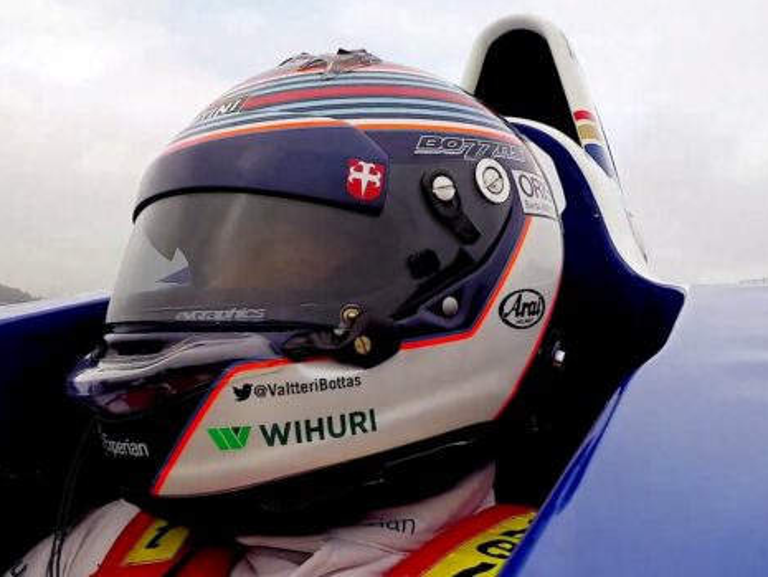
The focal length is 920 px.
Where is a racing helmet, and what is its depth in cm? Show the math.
Position in the image: (321, 298)
Opposite edges: (142, 501), (484, 109)
Size in pixels = √((484 - 142)² + (501 - 109)²) = 520 px
True size ≈ 29.1 cm
Distance = focal length · true size / size in pixels = 920 · 29.1 / 520 = 51.5 cm
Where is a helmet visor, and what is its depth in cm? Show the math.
Position in the image: (273, 262)
Opposite edges: (121, 268), (458, 248)
Size in pixels = √((458 - 121)² + (268 - 248)²) = 338 px
True size ≈ 18.9 cm
Distance = focal length · true size / size in pixels = 920 · 18.9 / 338 = 51.4 cm
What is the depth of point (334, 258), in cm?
50.9
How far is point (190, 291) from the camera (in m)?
0.51
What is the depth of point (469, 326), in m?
0.52
